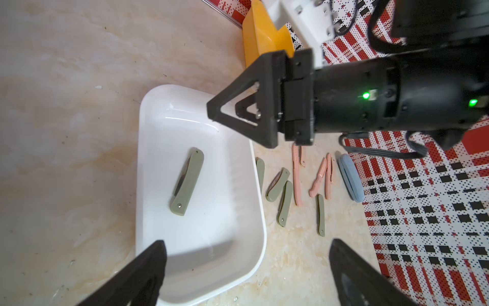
Prompt: In this wrist-cam shot, is the white oblong plastic box at column 214, row 239 on the left or the right side of the fingers?
[A] right [B] left
Response: B

Prompt: How far forward until the jaws are level with the white oblong plastic box at column 214, row 239?
[A] 25.2 cm [B] 11.9 cm [C] 8.2 cm [D] 17.4 cm
Response: B

